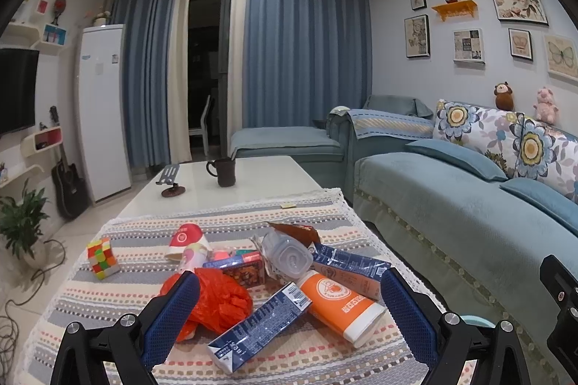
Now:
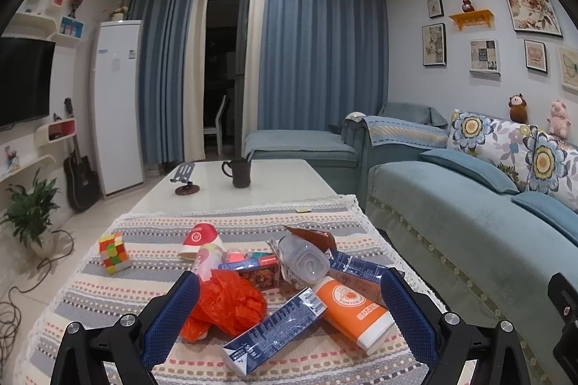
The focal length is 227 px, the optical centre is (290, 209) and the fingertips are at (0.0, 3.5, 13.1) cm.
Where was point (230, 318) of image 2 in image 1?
[215, 316]
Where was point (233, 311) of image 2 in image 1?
[217, 309]
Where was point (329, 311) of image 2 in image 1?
[314, 305]
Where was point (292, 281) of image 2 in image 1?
[277, 276]
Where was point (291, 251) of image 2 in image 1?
[273, 246]
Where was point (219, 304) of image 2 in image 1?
[203, 302]
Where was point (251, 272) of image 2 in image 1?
[235, 270]
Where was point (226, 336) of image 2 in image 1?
[213, 334]
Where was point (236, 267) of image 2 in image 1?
[220, 265]
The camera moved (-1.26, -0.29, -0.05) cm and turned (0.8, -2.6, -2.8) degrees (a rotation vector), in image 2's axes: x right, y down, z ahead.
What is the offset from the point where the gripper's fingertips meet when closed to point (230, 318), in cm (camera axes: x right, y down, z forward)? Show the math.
In image 1: (215, 316)
Lens distortion: too large to triangulate
Depth ≈ 23.0 cm
Right of the camera ≈ -6.9 cm
Down from the camera ≈ 12.4 cm
From the fingertips = (right, down, depth) − fingertips = (-6.9, 12.4, 23.0) − (0.0, 3.5, 13.1) = (-6.9, 8.9, 9.9) cm
If I closed now, would that point be between the fingertips? no
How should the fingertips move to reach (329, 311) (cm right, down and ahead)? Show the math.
In image 1: (314, 305)
Lens distortion: small
With the camera's turn undone = (314, 305) rotated by (-0.8, 2.6, 2.8) degrees = (320, 311)
Disparity in x = 320 − 329 = -9 px, too small to triangulate
Depth ≈ 25.3 cm
Right of the camera ≈ 4.8 cm
Down from the camera ≈ 12.4 cm
From the fingertips = (right, down, depth) − fingertips = (4.8, 12.4, 25.3) − (0.0, 3.5, 13.1) = (4.8, 8.9, 12.2) cm
If I closed now, would that point be between the fingertips? no
